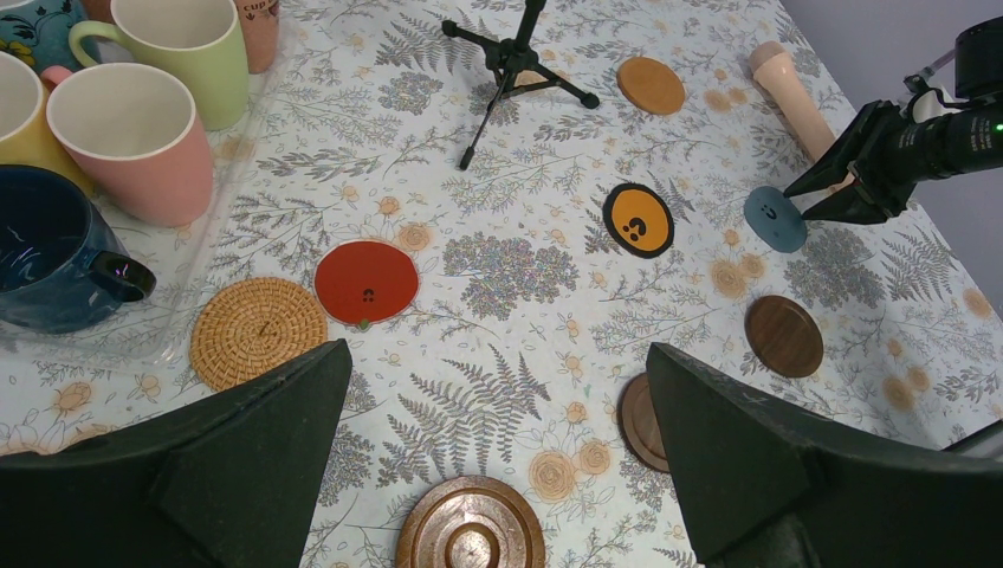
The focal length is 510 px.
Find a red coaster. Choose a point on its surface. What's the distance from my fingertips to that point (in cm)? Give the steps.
Where the fingertips would meet: pixel (496, 353), depth: about 14.9 cm
Red coaster: pixel (367, 272), depth: about 43.9 cm
Forward = object depth - fingertip depth = 43.9 - 14.9 = 29.0 cm
Right of the fingertips: about -11.6 cm
Down from the fingertips: about -3.3 cm
Total distance = sqrt(forward^2 + right^2 + down^2) = sqrt(29.0^2 + (-11.6)^2 + (-3.3)^2) = 31.4 cm
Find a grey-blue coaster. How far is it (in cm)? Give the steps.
Position in the image: (775, 219)
Edges: (749, 194), (801, 245)
Apparent size = sqrt((801 - 749)^2 + (245 - 194)^2) = 73 px
Physical size: about 8.5 cm
Distance = focal length * physical size / apparent size = 510 * 8.5 / 73 = 59.4 cm
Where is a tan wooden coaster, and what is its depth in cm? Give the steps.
Position in the image: (471, 525)
Edges: (406, 521), (538, 521)
Apparent size = 538 - 406 = 132 px
Physical size: about 9.9 cm
Distance = focal length * physical size / apparent size = 510 * 9.9 / 132 = 38.2 cm
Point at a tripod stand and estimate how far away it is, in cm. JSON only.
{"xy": [510, 56], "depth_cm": 49.8}
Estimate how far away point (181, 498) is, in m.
0.07
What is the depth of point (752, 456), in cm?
8.7
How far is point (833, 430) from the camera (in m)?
0.08
